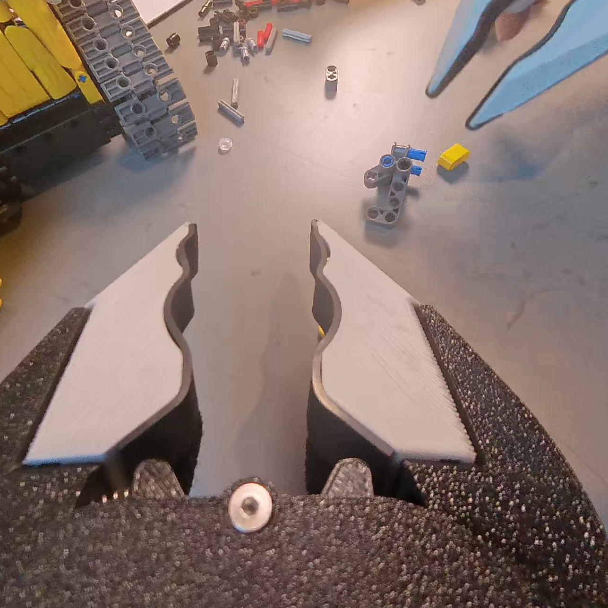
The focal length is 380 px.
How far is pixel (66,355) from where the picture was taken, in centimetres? Around 7.6 cm.
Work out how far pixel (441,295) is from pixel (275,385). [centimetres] My estimate is 8.6 cm.
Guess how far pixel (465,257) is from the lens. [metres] 0.189 m from the camera.
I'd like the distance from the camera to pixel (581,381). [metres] About 0.167 m from the camera.
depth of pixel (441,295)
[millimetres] Looks like 182 mm.
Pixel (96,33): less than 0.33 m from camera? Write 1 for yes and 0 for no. 1
